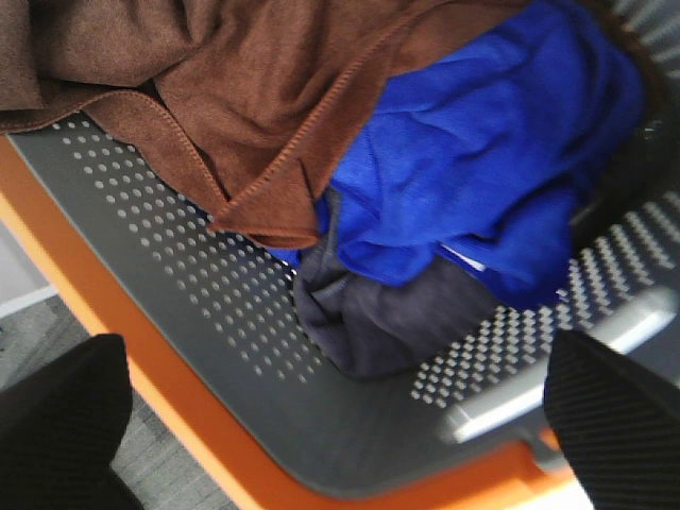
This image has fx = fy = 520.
Q1. depth from camera for the dark grey cloth at pixel [383, 320]
[millimeters]
A1. 319

Q2. Can you measure the dark grey cloth at pixel [383, 320] to the grey perforated basket at pixel [192, 276] (millimeters)?
A2. 115

Q3. How far apart are the towel at pixel [245, 86] and the blue cloth at pixel [478, 159] in real space, point to point (millimeters)?
A3. 137

